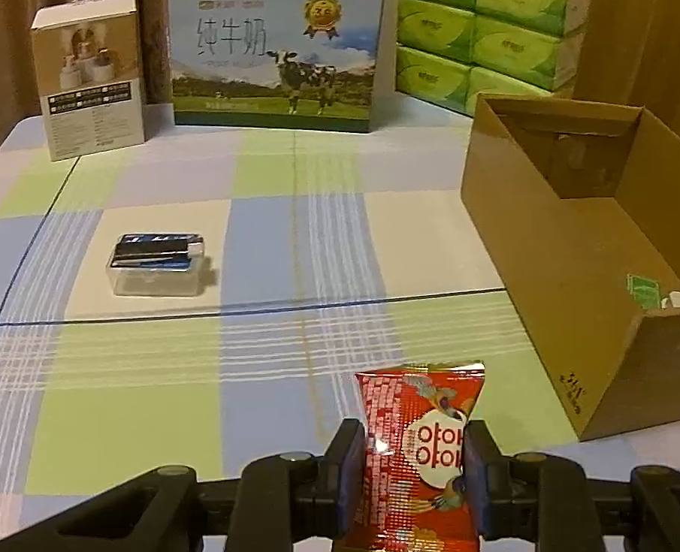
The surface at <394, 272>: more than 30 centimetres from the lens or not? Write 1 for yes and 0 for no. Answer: 1
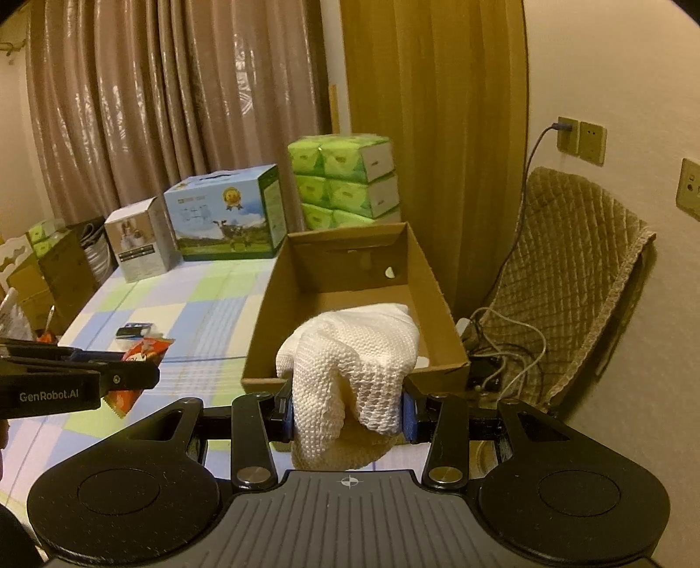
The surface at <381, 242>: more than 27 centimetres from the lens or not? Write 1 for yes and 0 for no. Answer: 1
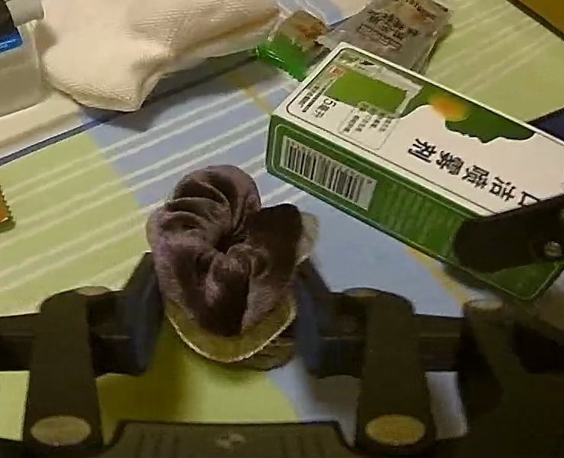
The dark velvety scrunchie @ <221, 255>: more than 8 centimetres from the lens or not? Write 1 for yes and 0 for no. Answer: 1
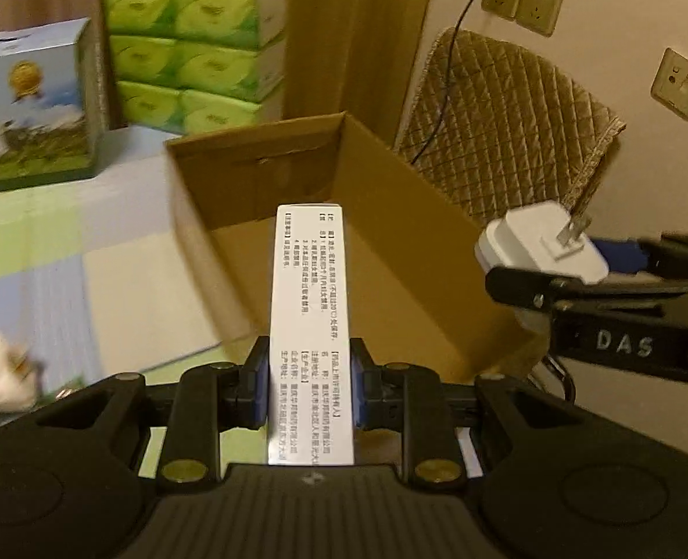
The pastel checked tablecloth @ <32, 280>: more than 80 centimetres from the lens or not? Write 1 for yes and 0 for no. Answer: 0
